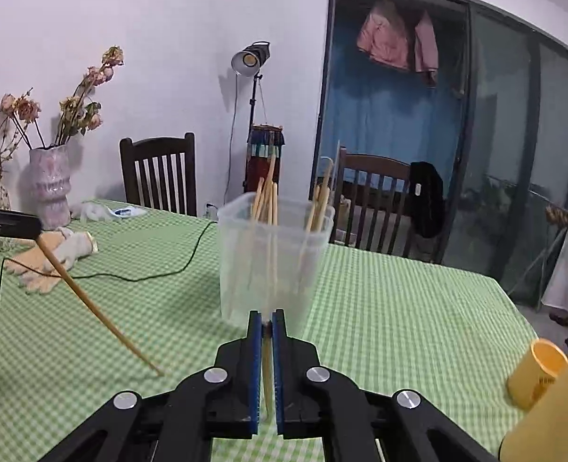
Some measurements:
Of point column 317, row 37 and point column 218, row 316, the one in front from the camera's view is point column 218, row 316.
The real-world distance between point column 309, row 126 and point column 222, row 127 is approximately 0.59 m.
In this photo, of point column 223, row 133 and point column 399, row 372, the one closer to the camera is point column 399, row 372.
From the viewpoint of this photo, point column 222, row 127 is 1.84 m away.
The estimated depth of point column 421, row 33 from the camera is 1.85 m.
